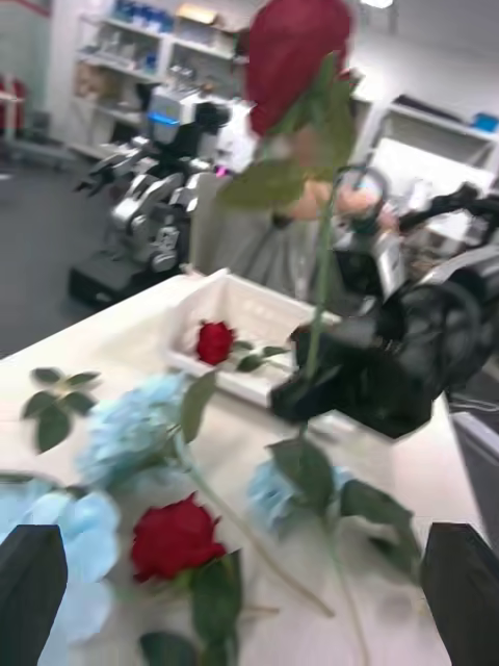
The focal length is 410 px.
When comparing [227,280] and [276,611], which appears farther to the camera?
[227,280]

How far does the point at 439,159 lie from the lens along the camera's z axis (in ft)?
8.633

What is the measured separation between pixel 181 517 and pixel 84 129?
6712 millimetres

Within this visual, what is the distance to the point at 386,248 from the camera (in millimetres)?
260

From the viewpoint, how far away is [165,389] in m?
0.452

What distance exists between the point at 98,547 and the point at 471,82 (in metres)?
6.323

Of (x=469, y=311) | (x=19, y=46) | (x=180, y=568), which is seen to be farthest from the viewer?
(x=19, y=46)

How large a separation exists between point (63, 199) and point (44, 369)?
414.2 centimetres

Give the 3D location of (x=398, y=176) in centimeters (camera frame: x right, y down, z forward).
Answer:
(101.4, -105.1, 271.6)

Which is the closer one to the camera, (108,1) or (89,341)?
(89,341)

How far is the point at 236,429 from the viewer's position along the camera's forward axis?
606mm

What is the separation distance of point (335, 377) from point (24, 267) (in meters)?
2.736

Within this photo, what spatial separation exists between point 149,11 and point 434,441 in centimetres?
692.4

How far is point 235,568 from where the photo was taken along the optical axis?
14.19 inches

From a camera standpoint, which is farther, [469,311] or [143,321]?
[143,321]

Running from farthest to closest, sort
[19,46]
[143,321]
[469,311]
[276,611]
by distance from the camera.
[19,46] → [143,321] → [276,611] → [469,311]

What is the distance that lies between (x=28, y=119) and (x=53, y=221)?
318.5 centimetres

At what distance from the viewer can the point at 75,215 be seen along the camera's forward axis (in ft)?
12.416

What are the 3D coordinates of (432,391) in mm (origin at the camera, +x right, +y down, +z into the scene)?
(128, 41, 281)

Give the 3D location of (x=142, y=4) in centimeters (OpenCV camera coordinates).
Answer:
(-143.6, -452.6, 554.9)

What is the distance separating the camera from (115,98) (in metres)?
5.760

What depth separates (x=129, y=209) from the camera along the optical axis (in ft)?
7.054

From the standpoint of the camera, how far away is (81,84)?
5.642 meters
